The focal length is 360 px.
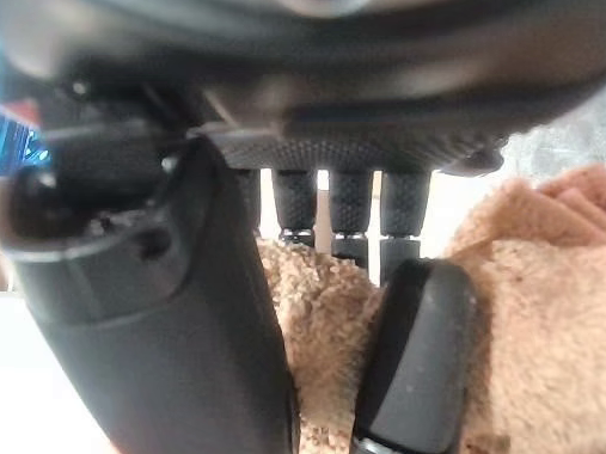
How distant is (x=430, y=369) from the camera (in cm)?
6.8

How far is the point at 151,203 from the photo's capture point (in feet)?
0.173

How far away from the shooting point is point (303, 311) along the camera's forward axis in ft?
0.288

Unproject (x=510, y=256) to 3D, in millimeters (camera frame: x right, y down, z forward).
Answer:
(47, 7, 80)

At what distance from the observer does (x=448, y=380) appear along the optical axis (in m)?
0.068

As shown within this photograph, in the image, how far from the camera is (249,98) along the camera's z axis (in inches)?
2.19

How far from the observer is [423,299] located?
71 millimetres

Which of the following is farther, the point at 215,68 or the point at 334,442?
the point at 334,442

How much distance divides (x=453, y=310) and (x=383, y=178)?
0.076m

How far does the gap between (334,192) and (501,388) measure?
0.087 m

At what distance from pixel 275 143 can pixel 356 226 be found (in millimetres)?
67

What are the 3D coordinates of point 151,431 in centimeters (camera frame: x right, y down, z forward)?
(-3.0, 4.0, 6.9)

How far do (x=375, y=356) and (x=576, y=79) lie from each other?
0.059 meters

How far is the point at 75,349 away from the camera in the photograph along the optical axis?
5.9 cm

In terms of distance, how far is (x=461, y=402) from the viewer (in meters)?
0.071

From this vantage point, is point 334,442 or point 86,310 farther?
point 334,442

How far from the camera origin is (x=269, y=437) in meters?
0.076

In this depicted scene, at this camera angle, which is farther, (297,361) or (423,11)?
(297,361)

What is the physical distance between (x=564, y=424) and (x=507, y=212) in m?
0.048

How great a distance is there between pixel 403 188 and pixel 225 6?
9.7cm

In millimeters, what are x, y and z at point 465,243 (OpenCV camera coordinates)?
(42, 4, 92)
